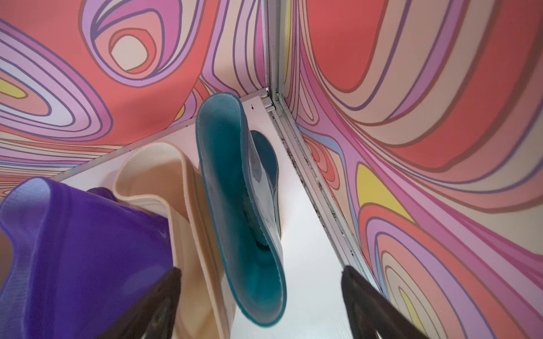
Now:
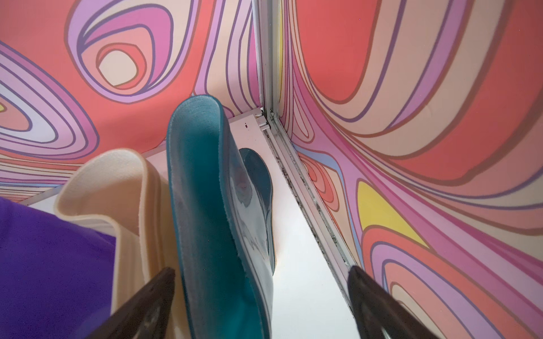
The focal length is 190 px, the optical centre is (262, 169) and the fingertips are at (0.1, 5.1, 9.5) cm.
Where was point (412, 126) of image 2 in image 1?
[407, 120]
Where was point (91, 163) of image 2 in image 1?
[136, 154]
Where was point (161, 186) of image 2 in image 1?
[194, 172]
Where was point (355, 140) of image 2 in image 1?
[356, 127]
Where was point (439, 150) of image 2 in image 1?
[428, 142]
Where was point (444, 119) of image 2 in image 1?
[434, 116]
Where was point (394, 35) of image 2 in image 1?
[397, 35]
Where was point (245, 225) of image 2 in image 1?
[260, 205]
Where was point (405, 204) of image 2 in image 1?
[397, 186]
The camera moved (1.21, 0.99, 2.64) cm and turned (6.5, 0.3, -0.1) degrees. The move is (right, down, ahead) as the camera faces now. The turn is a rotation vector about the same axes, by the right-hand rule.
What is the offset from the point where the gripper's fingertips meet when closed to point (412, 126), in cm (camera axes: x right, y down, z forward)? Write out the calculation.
In image 1: (407, 120)
Lens distortion: small
Corrected for the turn = (407, 120) rotated by (-6.5, -0.3, 0.1) degrees = (402, 143)
Shift in y = 143 − 126 = 17 px
Pixels from centre = 143 − 169 = -26 px
Depth = (focal length × move down − pixels from centre × move ahead) / shift = (190 × 0.99 − (-26) × 2.64) / 17 = (188.1 − (-68.64)) / 17 = 256.74 / 17 = 15.1 cm
Right of the camera ≈ 12.0 cm
Down from the camera ≈ -3.2 cm
Offset = (right, down, depth) − fingertips = (12.0, -3.2, 15.1) − (0.1, 5.1, 9.5) = (11.9, -8.3, 5.6) cm
If I closed now, would that point be between the fingertips? no
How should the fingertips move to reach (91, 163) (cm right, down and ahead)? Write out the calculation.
In image 1: (136, 154)
Lens distortion: small
Corrected for the turn = (136, 154) rotated by (-6.5, -0.3, 0.1) degrees = (135, 175)
Shift in x = 135 − 91 = 44 px
Pixels from centre = 135 − 262 = -127 px
Depth = (focal length × move right − pixels from centre × move ahead) / shift = (190 × 1.21 − (-127) × 2.64) / 44 = (229.9 − (-335.28)) / 44 = 565.18 / 44 = 12.8 cm
Right of the camera = (x − centre x) × depth / focal length = (91 − 262) × 12.8 / 190 = -11.5 cm
Down from the camera = (y − centre y) × depth / focal length = (163 − 169) × 12.8 / 190 = -0.4 cm
Offset = (right, down, depth) − fingertips = (-11.5, -0.4, 12.8) − (0.1, 5.1, 9.5) = (-11.6, -5.5, 3.3) cm
If I closed now, would that point be between the fingertips? no
